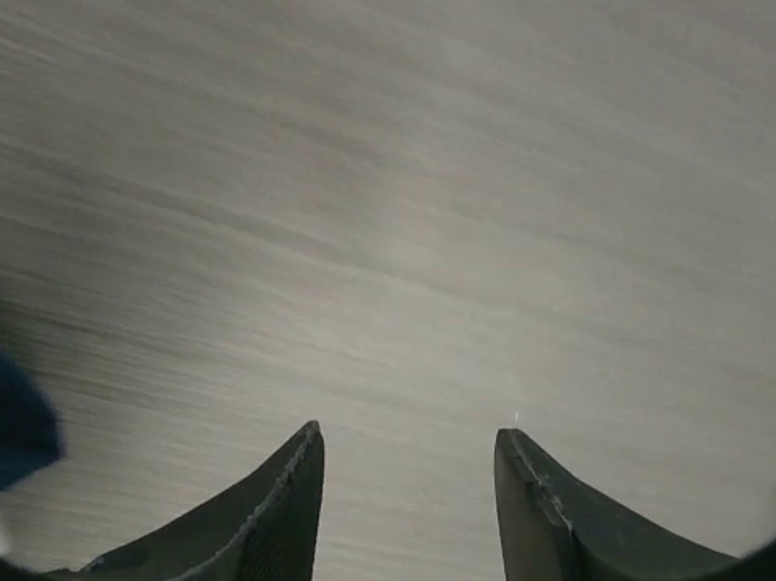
Operator: Determine the left-right offset of the cloth at [18, 439] from the fingertips. In millimetres, please.
Robot: 154 mm to the left
Operator: Along the gripper's axis, how far is the cloth at [18, 439] ahead of the jaws? In millimetres, please.
Robot: roughly 52 mm
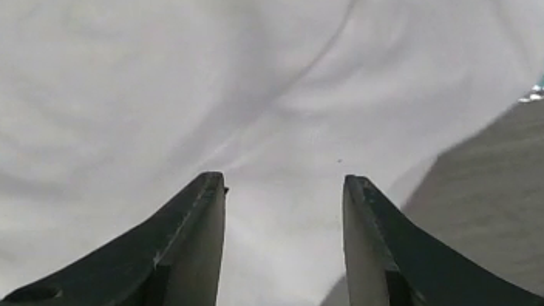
Operator: Determine the left-right offset of the white cloth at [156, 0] from the fingertips. In millimetres, please.
Robot: 51 mm to the left
Operator: Along the gripper's axis, how far is the white cloth ahead of the jaws? In millimetres, please.
Robot: roughly 105 mm
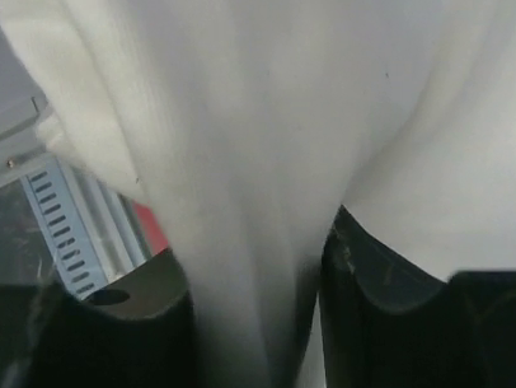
Operator: Determine the left-right offset of the white cloth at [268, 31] from the fingertips. In millimetres, please.
Robot: 2 mm to the left
Operator: Along the gripper's axis, how far is the white cloth ahead of the jaws? In millimetres, please.
Robot: roughly 21 mm
